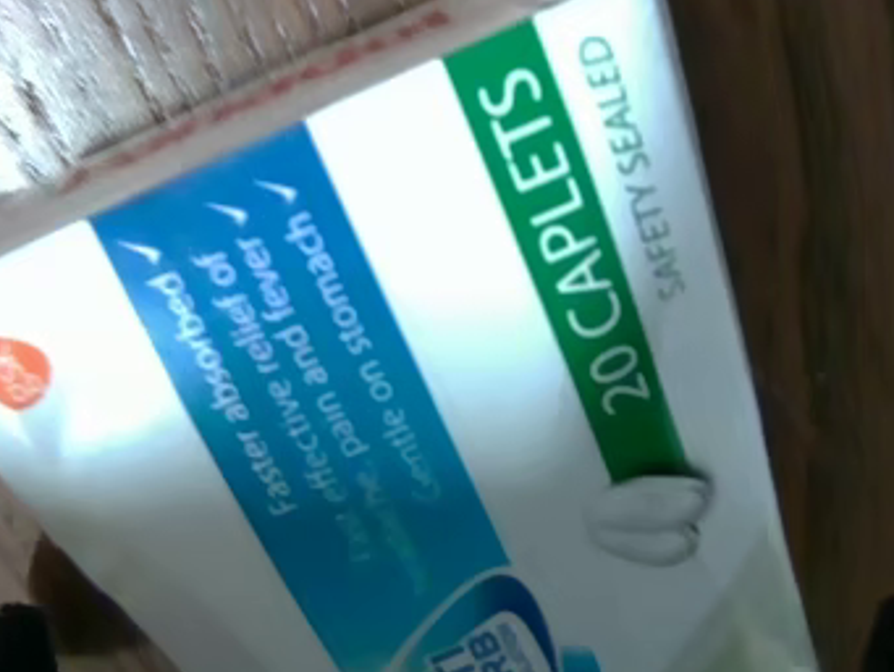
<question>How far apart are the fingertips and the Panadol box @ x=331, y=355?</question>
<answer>0.051 m.</answer>
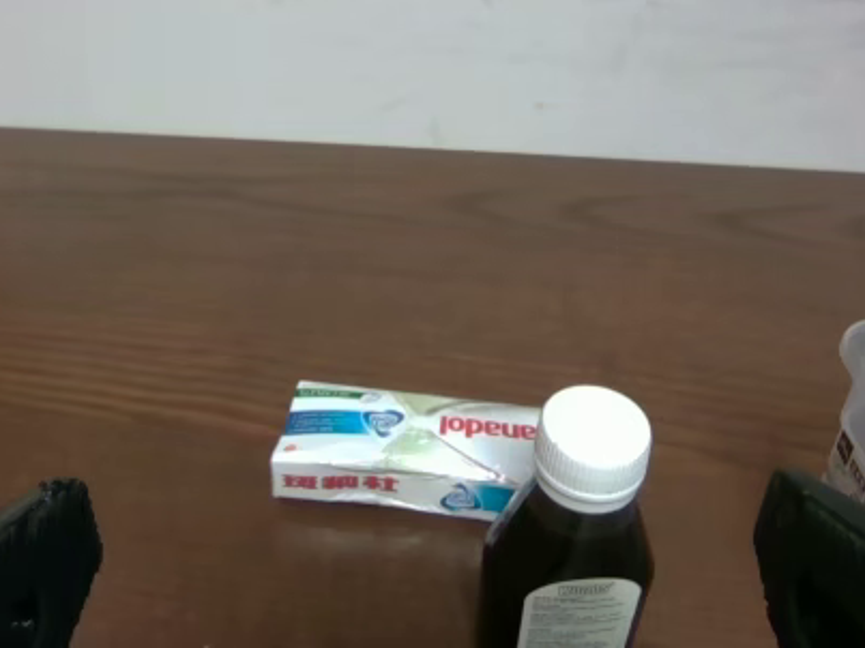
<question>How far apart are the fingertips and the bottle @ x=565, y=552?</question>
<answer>0.116 m.</answer>
